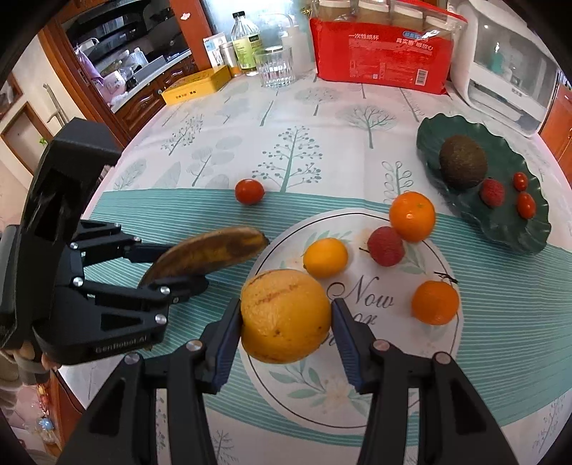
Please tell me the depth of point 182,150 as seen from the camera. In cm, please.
Depth: 32 centimeters.
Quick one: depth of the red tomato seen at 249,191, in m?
0.22 meters or so.
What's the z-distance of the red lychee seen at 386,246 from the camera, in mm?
161 millimeters, roughly.
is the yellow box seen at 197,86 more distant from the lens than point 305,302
Yep.
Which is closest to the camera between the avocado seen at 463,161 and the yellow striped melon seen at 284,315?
The yellow striped melon is closer to the camera.
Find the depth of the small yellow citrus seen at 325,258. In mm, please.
About 166 millimeters.
